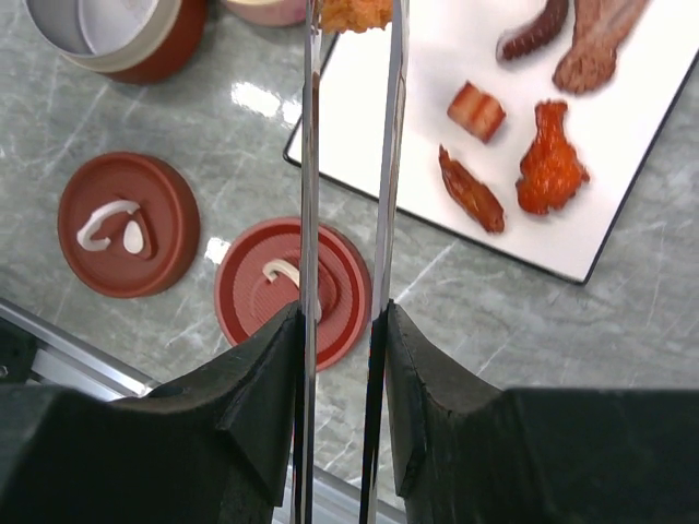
For this image, determine the depth of the white plate at (437,32). Give it in m. Return JSON. -> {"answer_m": 0.284}
Report the depth value at point (43,205). Give it in m. Return JSON. -> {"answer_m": 0.363}
what depth is point (507,243) at
Give it in m. Return JSON. -> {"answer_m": 0.277}
Quick one: depth of point (516,344)? Give it in m. Return JSON. -> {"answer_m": 0.298}
how far away is point (512,312) from the camera in this shot
Give it in m. Return JSON. -> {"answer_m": 0.297}
which of point (524,107) and point (326,370) does the camera see from farther away
Return JSON. -> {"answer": "point (326,370)"}
